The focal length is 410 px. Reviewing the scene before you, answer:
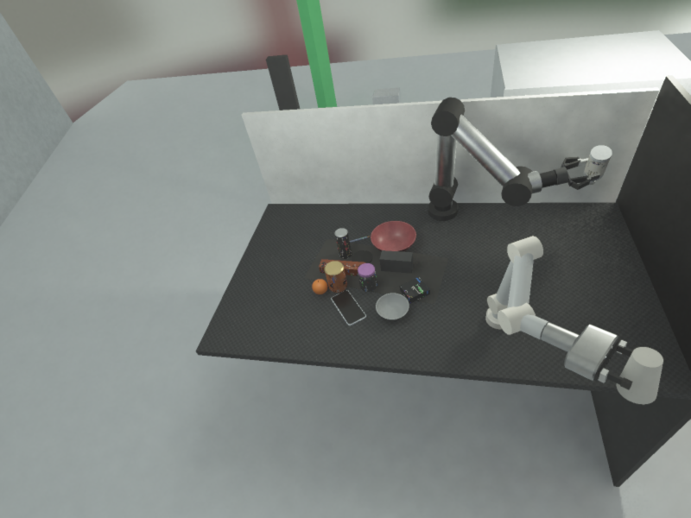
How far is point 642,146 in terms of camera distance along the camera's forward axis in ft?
4.987

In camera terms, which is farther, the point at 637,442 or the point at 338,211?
the point at 338,211

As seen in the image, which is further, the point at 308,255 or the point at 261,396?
the point at 261,396

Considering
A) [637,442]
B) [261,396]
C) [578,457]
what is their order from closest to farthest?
[637,442], [578,457], [261,396]

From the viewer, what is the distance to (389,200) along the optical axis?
2.013 m

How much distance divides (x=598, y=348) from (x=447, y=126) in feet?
3.059

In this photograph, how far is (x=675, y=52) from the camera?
1750 millimetres

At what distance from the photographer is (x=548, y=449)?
5.958ft

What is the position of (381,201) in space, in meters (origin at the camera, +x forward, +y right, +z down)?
(2.026, 0.178, -0.285)

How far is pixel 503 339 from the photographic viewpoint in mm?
1353

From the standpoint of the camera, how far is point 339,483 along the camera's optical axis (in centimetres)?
184.5

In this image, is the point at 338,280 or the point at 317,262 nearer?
the point at 338,280

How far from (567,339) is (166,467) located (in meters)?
1.953

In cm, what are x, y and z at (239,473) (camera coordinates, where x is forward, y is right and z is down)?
(193.8, -50.2, 101.8)

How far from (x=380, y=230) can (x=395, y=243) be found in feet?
0.288

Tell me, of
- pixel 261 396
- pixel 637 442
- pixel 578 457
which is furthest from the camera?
pixel 261 396

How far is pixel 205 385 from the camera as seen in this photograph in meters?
2.302

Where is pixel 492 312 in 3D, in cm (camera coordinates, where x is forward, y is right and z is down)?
(137.6, 49.6, 18.2)

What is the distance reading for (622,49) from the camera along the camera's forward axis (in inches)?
72.59

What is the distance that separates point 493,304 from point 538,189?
18.33 inches

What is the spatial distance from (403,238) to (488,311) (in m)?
0.501

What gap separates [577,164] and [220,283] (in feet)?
7.414

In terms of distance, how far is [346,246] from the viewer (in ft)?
5.499
